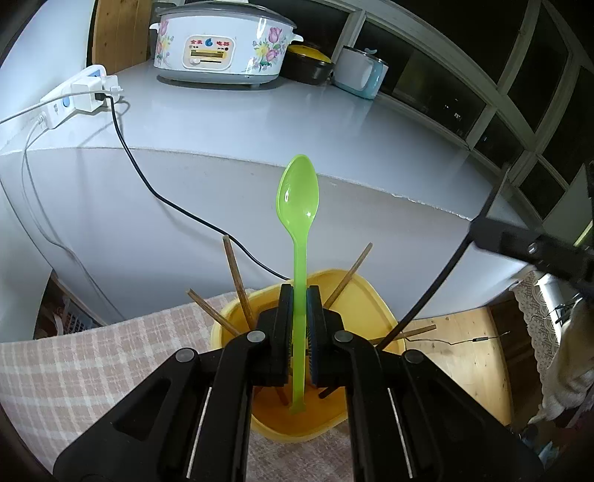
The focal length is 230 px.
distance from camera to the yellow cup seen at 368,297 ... 0.196 meters
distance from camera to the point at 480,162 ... 0.818 meters
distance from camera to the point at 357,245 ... 0.289 meters
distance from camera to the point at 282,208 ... 0.116 meters
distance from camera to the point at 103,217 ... 0.213 meters
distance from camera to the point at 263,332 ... 0.080 meters
